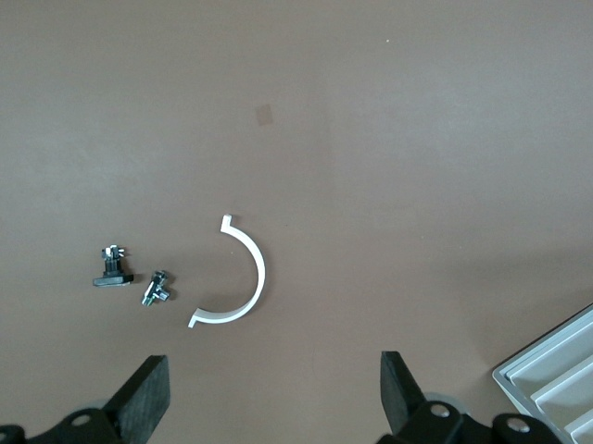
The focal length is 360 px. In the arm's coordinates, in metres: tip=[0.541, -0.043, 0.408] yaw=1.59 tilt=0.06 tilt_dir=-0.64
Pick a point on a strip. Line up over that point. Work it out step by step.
Strip: pixel (260, 273)
Where the gripper would land: (303, 229)
Gap right in the image ≈ -0.067 m
Gap up in the image ≈ -0.068 m
Image right, in the arm's axes = (cos(yaw), sin(yaw)) = (cos(1.59), sin(1.59)) = (-0.019, 1.000)
Image up, in the arm's axes = (-sin(yaw), cos(yaw)) = (-1.000, -0.019)
Move = gap right × image right + gap up × image up = -0.067 × (-0.019, 1.000) + (-0.068) × (-1.000, -0.019) = (0.069, -0.066) m
Target = tip + move = (0.541, -0.043) + (0.069, -0.066) = (0.610, -0.109) m
Distance to move = √(0.069² + (-0.066)²) = 0.095 m
Already lined up (within 0.02 m)? 0.095 ≥ 0.02, so no
